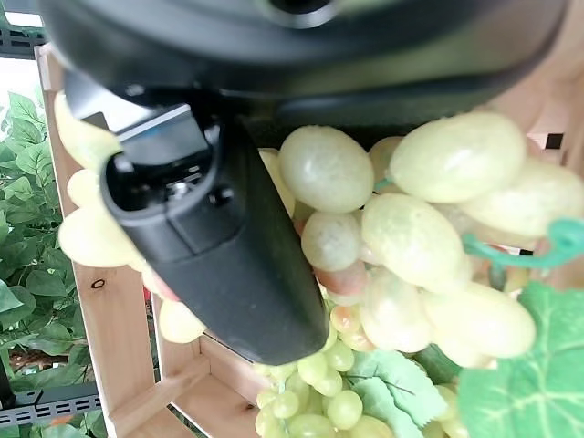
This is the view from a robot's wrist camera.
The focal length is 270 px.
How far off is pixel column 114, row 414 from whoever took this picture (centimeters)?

24.7

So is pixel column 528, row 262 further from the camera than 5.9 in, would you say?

No.

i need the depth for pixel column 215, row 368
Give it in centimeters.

32.9

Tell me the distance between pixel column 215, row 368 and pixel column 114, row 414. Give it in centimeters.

10.8

